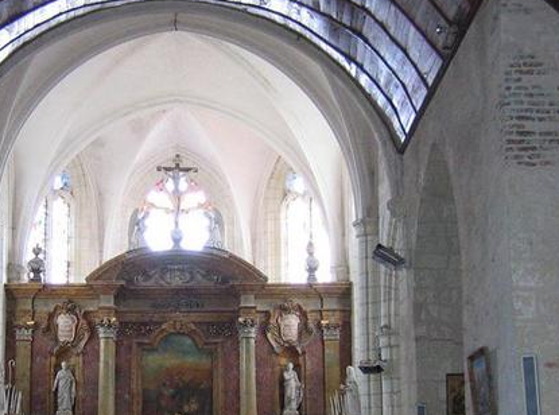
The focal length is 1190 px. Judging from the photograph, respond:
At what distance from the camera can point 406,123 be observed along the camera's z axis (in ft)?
54.4

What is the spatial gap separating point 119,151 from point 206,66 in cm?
441

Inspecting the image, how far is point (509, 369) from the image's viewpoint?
11.3m

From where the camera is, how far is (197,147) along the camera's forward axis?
102 feet

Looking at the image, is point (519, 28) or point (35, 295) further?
point (35, 295)

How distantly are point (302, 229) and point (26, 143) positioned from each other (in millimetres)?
7936

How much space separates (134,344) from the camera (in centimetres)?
2730

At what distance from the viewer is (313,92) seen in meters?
22.4

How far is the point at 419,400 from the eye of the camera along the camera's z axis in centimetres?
1577

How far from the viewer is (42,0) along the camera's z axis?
1640cm

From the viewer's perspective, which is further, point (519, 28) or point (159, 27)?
point (159, 27)

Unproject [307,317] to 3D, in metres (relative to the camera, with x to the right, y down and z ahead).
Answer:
(0.65, 2.52, 27.36)

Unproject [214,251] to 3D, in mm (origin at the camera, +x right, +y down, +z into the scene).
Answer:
(-1489, 1008, 27374)

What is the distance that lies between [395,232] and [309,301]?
8477 millimetres

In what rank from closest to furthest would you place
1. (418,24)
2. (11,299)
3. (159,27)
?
(418,24) → (159,27) → (11,299)

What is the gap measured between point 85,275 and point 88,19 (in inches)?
501

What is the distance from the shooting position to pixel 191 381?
27.1m

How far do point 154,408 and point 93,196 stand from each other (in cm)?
657

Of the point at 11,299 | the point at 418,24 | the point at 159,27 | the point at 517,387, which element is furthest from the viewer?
the point at 11,299

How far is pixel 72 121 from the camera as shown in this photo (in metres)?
27.1

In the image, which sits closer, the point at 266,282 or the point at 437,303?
the point at 437,303

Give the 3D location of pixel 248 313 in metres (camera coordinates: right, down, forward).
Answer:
(-0.71, 2.42, 27.14)

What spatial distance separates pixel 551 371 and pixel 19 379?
17.9 metres
